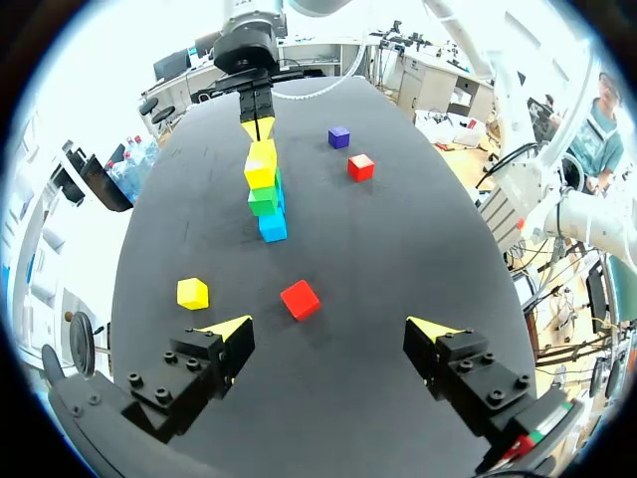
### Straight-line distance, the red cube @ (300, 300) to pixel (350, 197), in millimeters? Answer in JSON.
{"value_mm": 174}

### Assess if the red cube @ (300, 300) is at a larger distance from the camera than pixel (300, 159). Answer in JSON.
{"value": false}

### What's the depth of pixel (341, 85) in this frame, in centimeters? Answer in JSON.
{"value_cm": 56.5}

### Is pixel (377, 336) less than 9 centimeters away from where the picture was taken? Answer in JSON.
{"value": false}

